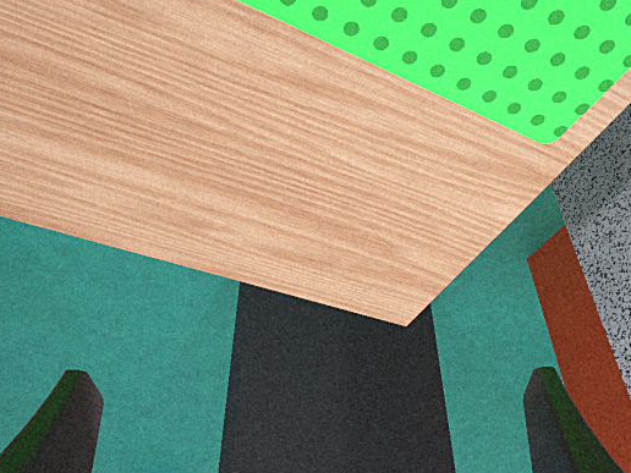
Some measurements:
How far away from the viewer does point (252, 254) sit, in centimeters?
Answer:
41.3
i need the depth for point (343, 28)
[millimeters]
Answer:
288
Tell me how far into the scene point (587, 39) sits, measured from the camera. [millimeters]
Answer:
290
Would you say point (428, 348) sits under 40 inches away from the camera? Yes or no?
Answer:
no
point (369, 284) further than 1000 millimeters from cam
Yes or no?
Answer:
no
